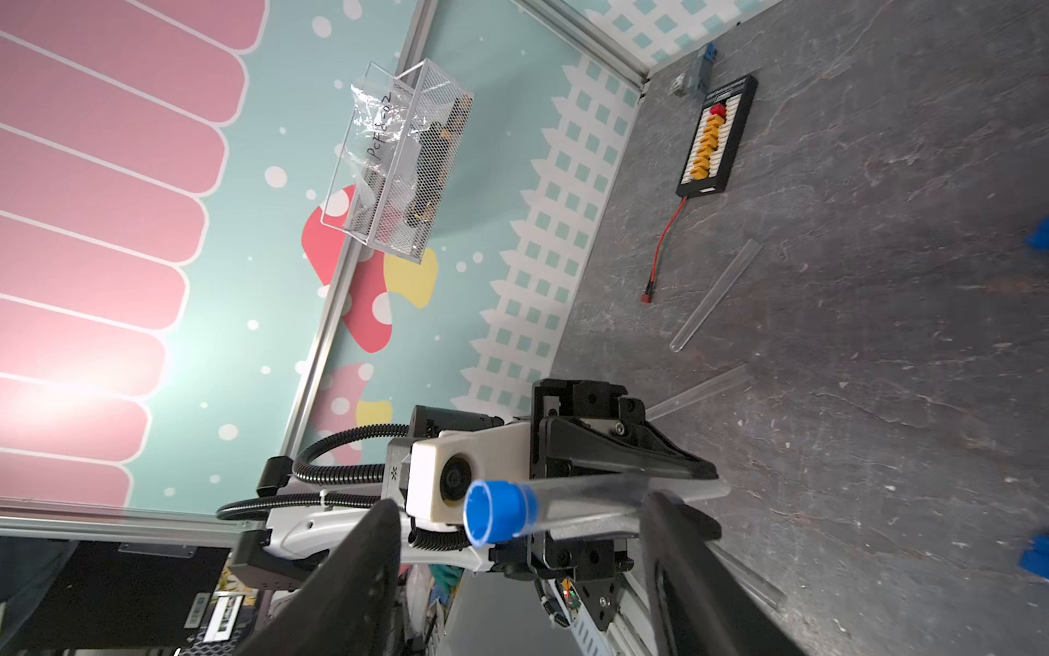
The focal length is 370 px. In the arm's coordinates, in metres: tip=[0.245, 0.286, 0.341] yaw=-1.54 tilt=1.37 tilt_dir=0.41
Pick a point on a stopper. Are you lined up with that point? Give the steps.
Stopper: at (493, 515)
Where the gripper would land if it went straight down: (1011, 596)
Gap right in the image ≈ -0.015 m
Gap up in the image ≈ 0.005 m
Image right, in the arm's axes = (cos(yaw), sin(yaw)) = (cos(-1.54), sin(-1.54)) = (0.031, -1.000)
Image up, in the arm's axes = (-sin(yaw), cos(yaw)) = (1.000, 0.031)
Move = gap right × image right + gap up × image up = -0.015 × (0.031, -1.000) + 0.005 × (1.000, 0.031) = (0.005, 0.015) m
Target = tip + move = (0.245, 0.286) + (0.005, 0.015) = (0.250, 0.301) m
Length of the move = √(0.005² + 0.015²) = 0.016 m
Lined up (within 0.02 m)? 0.016 < 0.02, so yes
